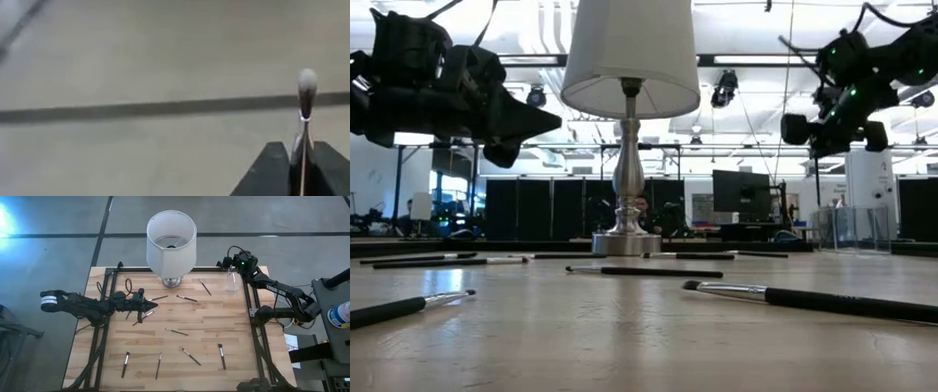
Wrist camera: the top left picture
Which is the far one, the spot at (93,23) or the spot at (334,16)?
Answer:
The spot at (93,23).
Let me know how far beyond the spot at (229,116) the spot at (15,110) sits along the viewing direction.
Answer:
0.31 m.
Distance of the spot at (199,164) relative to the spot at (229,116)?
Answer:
0.23 m.
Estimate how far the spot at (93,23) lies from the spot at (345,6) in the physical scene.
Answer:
1.24 m.
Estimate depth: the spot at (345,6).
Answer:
1.97 m.
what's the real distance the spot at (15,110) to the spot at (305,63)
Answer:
1.18 m.
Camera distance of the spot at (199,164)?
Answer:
1.45 m.
